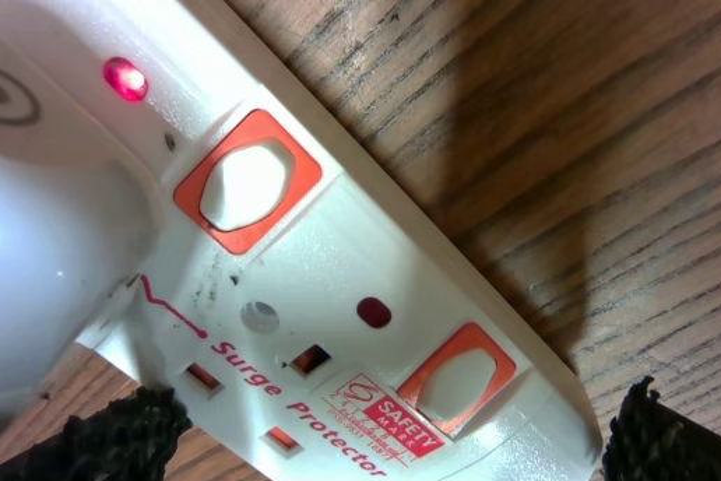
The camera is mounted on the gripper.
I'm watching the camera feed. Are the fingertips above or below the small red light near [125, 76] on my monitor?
Below.
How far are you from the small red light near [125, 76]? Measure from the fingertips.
Around 7.9 cm.
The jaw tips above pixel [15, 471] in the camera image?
Yes.
